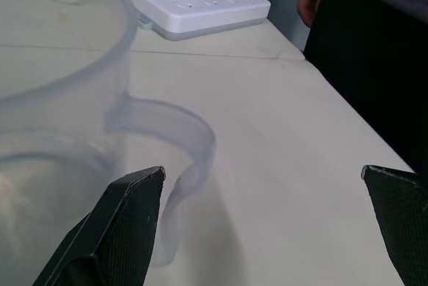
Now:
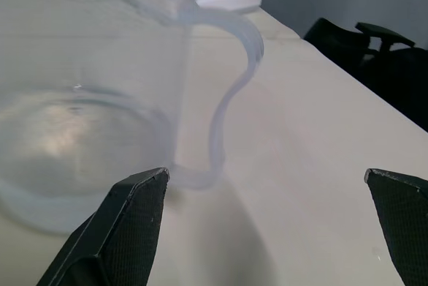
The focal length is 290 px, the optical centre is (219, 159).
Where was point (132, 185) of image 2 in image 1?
on the gripper
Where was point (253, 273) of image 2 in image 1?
out of view
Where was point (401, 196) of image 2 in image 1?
on the gripper
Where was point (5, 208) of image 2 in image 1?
out of view
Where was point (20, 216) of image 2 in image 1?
out of view
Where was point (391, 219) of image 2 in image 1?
on the gripper
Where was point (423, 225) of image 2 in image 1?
on the gripper
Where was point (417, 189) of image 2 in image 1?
on the gripper
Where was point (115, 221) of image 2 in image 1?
on the gripper
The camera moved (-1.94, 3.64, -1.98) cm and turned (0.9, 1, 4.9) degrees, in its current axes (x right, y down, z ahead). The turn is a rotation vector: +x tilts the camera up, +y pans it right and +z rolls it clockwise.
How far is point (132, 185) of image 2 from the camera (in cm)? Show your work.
Same point in image 1: it moves with the camera, so can't triangulate
Depth by eye: about 7.5 cm
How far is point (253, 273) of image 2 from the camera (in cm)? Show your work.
Same point in image 1: out of view, so can't triangulate
Depth by eye: about 13.2 cm
